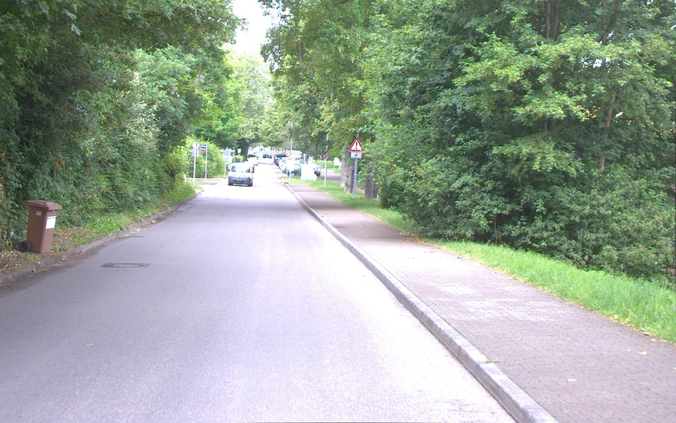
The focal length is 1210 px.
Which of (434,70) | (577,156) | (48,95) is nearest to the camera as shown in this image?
(48,95)

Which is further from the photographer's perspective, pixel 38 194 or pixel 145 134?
pixel 145 134

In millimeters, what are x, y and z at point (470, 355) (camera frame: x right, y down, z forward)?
(1164, 1268, 10393)

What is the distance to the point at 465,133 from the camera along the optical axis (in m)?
28.1

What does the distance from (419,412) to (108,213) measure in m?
24.3

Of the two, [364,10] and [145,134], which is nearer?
[145,134]

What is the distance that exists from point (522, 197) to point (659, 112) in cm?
380

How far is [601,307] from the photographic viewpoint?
1402cm

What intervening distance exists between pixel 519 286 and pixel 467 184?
1032 centimetres

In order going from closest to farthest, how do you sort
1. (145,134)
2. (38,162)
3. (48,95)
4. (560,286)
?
(560,286)
(48,95)
(38,162)
(145,134)

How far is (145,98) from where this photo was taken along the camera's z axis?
28926mm

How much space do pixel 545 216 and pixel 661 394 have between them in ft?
65.5

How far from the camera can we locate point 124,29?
20161mm

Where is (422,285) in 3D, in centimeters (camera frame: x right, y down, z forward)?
(123, 111, 1713)

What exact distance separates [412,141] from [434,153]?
81 centimetres

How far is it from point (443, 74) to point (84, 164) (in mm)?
8592

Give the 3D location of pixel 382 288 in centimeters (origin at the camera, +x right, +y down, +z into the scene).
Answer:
(70, 119, 1791)

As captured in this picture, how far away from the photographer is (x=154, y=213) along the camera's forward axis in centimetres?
3791

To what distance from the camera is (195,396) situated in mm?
8818

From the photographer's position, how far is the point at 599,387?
8685 millimetres

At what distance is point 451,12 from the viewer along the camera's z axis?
28568 mm

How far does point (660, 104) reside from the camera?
2813cm
